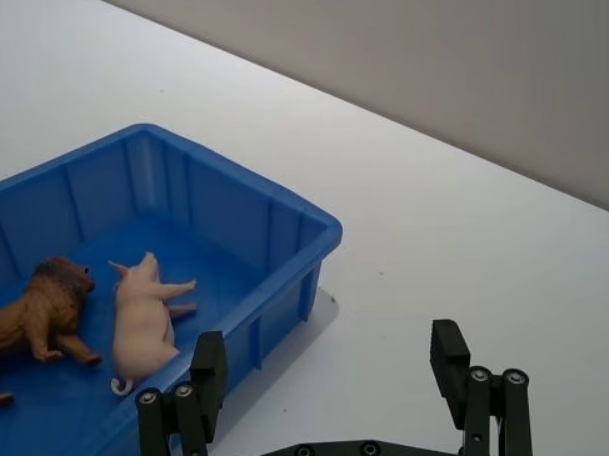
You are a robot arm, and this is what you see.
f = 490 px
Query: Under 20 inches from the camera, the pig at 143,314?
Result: yes
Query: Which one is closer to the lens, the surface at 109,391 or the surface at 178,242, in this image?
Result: the surface at 109,391
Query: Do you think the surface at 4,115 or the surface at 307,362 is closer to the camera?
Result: the surface at 307,362
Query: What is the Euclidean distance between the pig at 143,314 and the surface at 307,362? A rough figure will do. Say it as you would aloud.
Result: four inches
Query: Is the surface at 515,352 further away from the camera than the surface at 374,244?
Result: no
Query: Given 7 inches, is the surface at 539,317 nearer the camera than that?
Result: no
